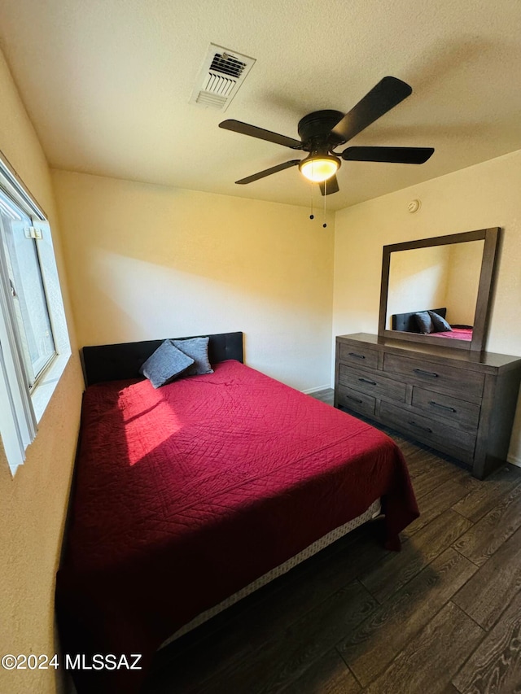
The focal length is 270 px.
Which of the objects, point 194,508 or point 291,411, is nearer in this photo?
point 194,508

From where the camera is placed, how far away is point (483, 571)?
144 cm

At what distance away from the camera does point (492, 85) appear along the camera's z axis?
138 cm

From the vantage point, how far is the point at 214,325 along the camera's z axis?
10.1 ft

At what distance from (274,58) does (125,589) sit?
6.97 ft

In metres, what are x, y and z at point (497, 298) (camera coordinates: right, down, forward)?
(1.98, -0.41, 2.28)

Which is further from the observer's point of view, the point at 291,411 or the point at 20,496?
the point at 291,411

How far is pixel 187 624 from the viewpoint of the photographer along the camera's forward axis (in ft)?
3.54

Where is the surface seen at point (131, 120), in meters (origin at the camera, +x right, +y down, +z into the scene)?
(-0.77, -1.34, 1.62)

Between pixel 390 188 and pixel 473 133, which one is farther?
pixel 390 188

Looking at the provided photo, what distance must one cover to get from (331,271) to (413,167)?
1.57 m

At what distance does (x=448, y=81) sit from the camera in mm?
1351

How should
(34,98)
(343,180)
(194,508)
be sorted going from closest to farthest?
(194,508)
(34,98)
(343,180)

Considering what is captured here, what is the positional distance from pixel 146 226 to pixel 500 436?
11.6ft

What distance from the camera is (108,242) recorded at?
2.49 m

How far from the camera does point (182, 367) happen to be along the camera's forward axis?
2.52m

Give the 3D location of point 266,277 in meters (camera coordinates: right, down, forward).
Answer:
(0.07, -0.83, 3.29)

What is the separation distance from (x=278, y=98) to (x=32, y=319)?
1854mm

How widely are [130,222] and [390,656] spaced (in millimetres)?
3312

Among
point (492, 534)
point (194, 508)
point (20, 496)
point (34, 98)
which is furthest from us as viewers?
point (492, 534)

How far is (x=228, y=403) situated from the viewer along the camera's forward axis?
6.61 feet

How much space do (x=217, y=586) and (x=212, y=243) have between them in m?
2.80

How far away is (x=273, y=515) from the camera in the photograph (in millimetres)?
1133
